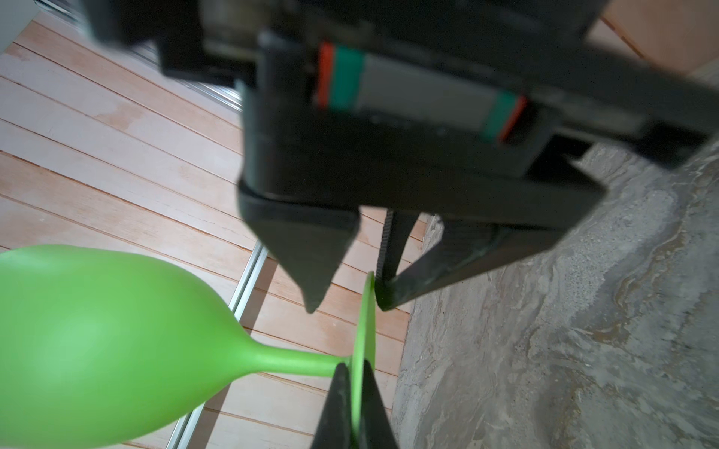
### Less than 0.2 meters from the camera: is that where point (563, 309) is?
No.

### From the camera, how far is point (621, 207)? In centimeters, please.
Approximately 29.8 centimeters.

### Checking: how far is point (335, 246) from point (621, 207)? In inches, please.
Approximately 16.0 inches.

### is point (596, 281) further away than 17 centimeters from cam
Yes.

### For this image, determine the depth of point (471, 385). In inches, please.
Approximately 15.2 inches.

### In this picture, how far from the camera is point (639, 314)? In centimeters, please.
Approximately 25.0 centimeters.

